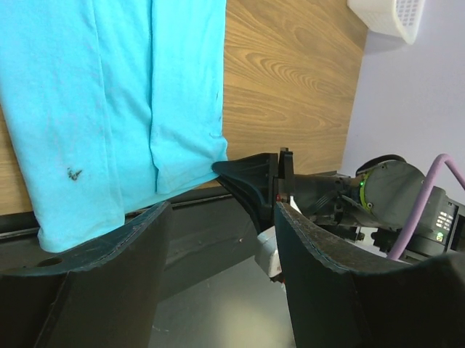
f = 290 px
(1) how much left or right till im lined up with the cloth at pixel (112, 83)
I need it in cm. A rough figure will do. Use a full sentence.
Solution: Laterally, the cloth at pixel (112, 83) lies away from the gripper tips by 11cm left.
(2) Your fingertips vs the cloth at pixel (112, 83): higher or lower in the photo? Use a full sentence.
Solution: In the photo, the fingertips appear lower than the cloth at pixel (112, 83).
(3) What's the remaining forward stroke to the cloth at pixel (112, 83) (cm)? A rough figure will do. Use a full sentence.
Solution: In the pointing direction, the distance still to close between the jaws and the cloth at pixel (112, 83) is 15cm.
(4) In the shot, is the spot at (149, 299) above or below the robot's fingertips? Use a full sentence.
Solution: The spot at (149, 299) appears below the robot's fingertips in the shot.
